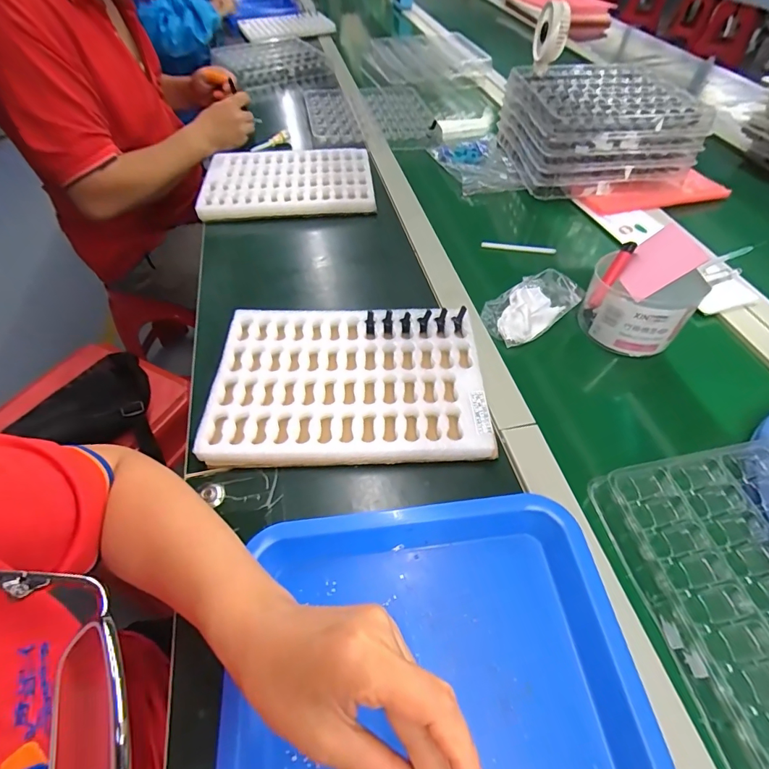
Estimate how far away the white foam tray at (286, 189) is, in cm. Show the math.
Endpoints: (200, 188), (372, 179)
Real size ≈ 29.3 cm
Size in pixels = √((372 − 200)² + (188 − 179)²) = 172 px
Focal length ≈ 430 px
Distance from the camera = focal length × real size ÷ size in pixels = 430 × 29.3 ÷ 172 = 73.2 cm
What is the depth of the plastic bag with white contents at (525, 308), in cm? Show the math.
Endpoints: (489, 334), (572, 280)
Real size ≈ 12.2 cm
Size in pixels = √((572 − 489)² + (334 − 280)²) = 99 px
Distance from the camera = focal length × real size ÷ size in pixels = 430 × 12.2 ÷ 99 = 53.0 cm
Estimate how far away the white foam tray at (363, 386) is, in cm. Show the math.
Endpoints: (194, 440), (495, 435)
Real size ≈ 31.8 cm
Size in pixels = √((495 − 194)² + (440 − 435)²) = 301 px
Distance from the camera = focal length × real size ÷ size in pixels = 430 × 31.8 ÷ 301 = 45.4 cm
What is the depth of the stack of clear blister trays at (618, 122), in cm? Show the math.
Endpoints: (498, 130), (711, 130)
Real size ≈ 37.4 cm
Size in pixels = 711 − 498 = 213 px
Distance from the camera = focal length × real size ÷ size in pixels = 430 × 37.4 ÷ 213 = 75.5 cm
